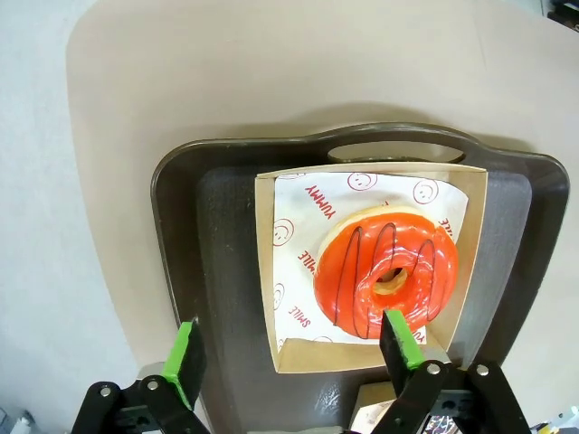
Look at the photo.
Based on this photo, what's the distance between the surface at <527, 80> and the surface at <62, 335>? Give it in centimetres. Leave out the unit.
189.6
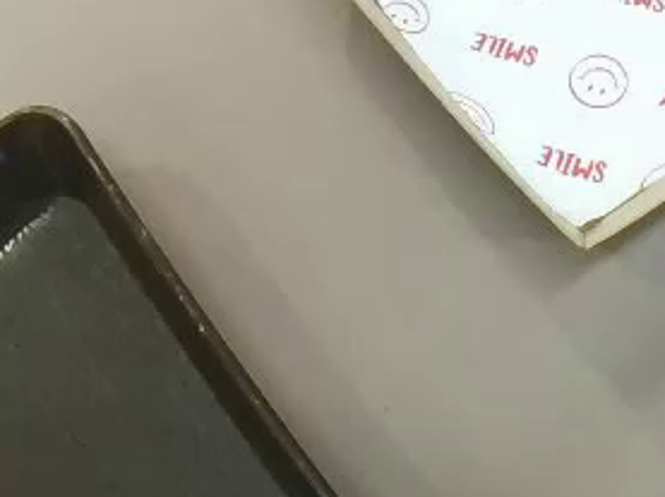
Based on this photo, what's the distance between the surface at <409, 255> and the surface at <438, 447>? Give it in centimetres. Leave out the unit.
5.7
